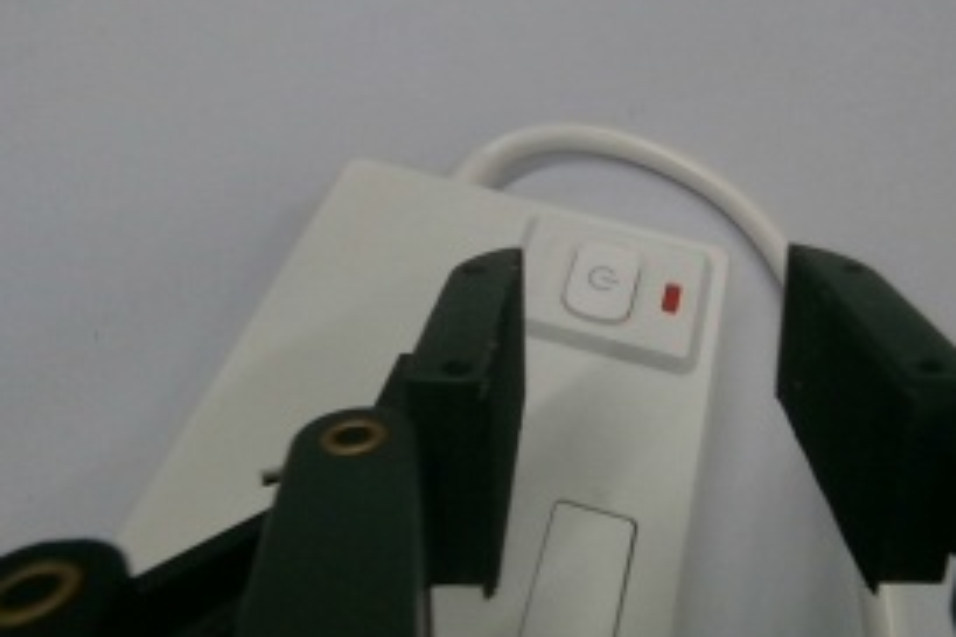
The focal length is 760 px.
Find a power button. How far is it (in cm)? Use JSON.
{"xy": [607, 264], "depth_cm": 15.1}
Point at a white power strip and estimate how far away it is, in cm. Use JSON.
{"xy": [572, 628], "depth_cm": 11.2}
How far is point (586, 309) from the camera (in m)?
0.144
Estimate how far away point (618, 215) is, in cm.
19.2
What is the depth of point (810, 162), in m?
0.212
